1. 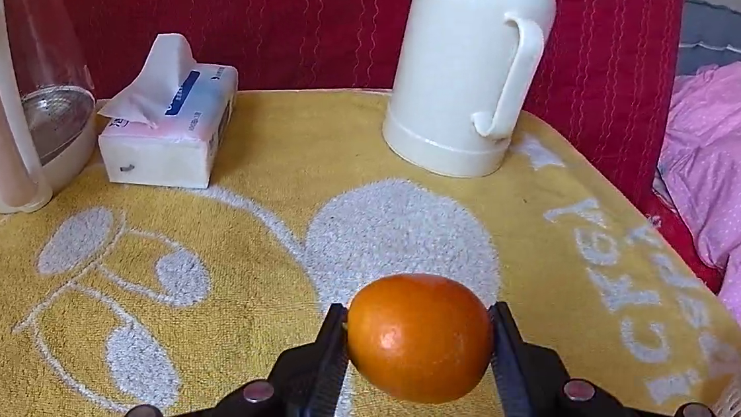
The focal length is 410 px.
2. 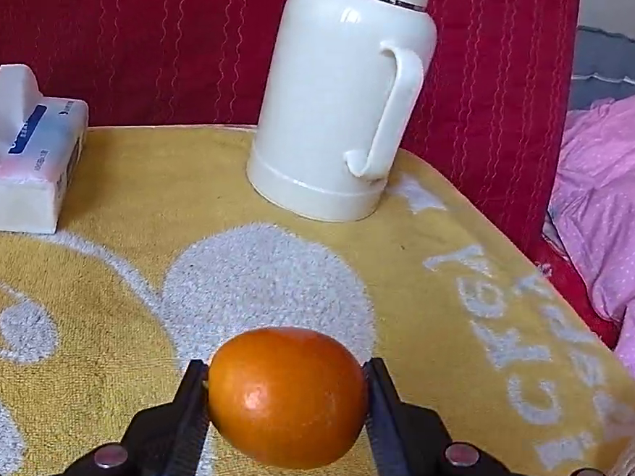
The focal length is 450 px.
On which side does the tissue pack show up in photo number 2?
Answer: left
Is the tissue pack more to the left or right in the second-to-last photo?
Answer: left
